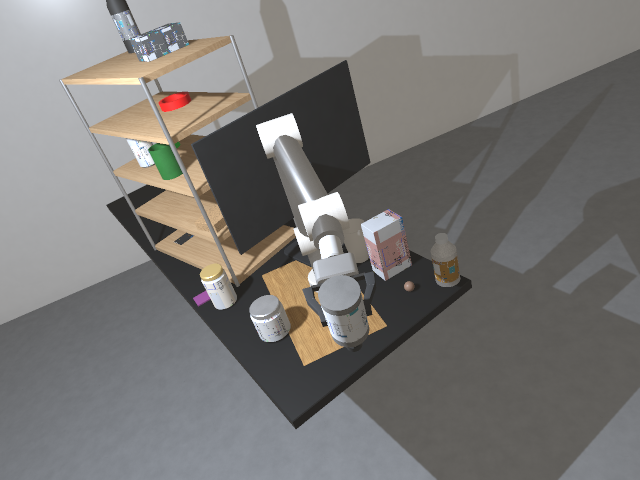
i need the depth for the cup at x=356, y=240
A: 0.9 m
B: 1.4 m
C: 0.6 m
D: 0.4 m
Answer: B: 1.4 m
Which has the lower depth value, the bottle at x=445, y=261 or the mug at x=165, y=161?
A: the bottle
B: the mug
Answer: A: the bottle
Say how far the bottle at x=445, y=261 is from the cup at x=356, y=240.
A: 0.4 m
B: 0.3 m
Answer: B: 0.3 m
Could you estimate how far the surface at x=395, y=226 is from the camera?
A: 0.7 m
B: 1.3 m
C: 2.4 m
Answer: B: 1.3 m
